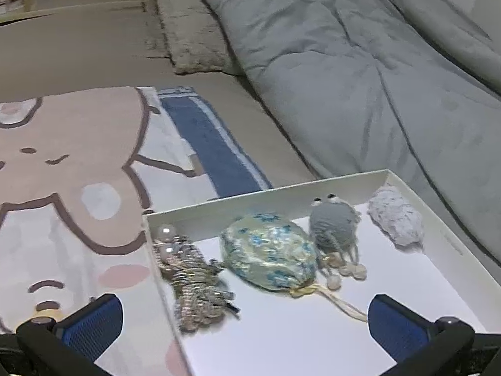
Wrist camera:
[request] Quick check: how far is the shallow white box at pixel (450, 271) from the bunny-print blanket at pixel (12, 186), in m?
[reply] 0.543
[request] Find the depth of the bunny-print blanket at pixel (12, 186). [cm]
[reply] 39.8
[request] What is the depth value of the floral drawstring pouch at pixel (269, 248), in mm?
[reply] 361
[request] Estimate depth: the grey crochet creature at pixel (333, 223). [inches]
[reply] 15.0
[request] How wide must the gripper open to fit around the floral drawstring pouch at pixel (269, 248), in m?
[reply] 0.093
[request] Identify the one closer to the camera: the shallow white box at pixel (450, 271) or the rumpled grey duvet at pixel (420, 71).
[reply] shallow white box
